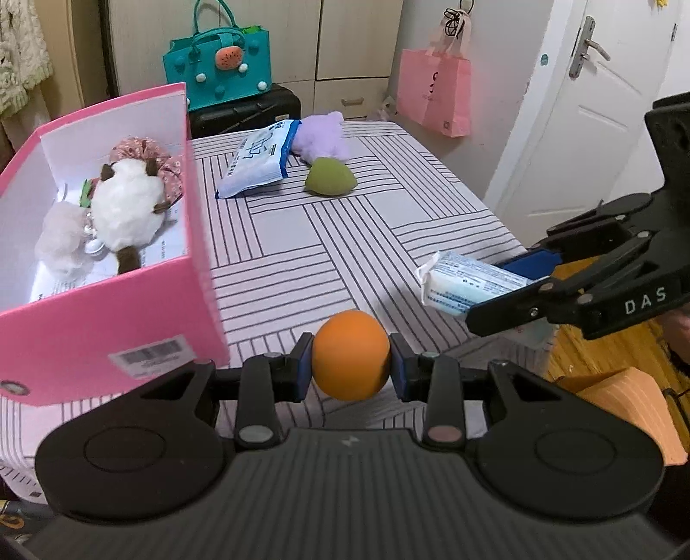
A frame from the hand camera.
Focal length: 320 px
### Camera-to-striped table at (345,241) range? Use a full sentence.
The range from the camera to the striped table is 291 mm.

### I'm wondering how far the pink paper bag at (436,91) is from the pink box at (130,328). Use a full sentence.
Measured point to point, the pink box and the pink paper bag at (436,91) are 1031 mm apart.

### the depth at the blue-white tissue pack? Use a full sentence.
The distance from the camera to the blue-white tissue pack is 310 mm.

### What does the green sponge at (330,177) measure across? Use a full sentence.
Edge to edge, the green sponge at (330,177) spans 52 mm.

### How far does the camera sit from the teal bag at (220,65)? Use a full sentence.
The teal bag at (220,65) sits 658 mm from the camera.

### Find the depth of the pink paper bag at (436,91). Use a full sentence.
The pink paper bag at (436,91) appears at a camera distance of 883 mm.

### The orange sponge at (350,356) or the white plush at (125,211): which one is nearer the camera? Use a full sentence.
In the depth comparison of the orange sponge at (350,356) and the white plush at (125,211), the closer one is the orange sponge.

